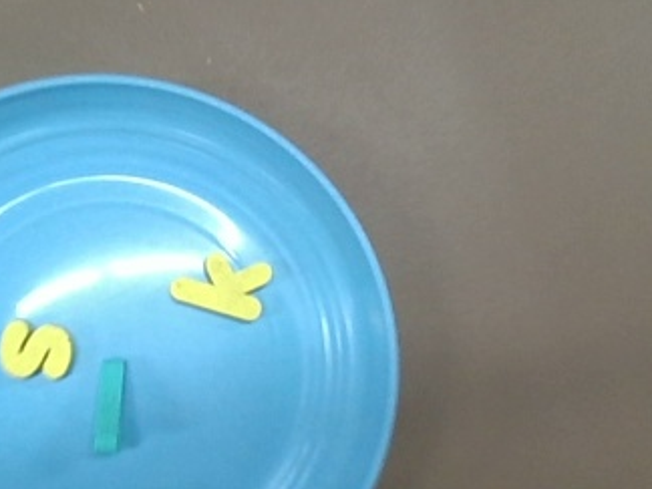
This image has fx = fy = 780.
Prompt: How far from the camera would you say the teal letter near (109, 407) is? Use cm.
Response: 26.2 cm

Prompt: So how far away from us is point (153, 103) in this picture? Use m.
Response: 0.267 m

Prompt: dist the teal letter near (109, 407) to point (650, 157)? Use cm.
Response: 23.2 cm

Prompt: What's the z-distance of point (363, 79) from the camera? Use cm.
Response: 30.3 cm

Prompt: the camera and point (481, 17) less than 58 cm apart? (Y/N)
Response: Y

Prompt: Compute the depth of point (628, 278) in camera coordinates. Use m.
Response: 0.316 m

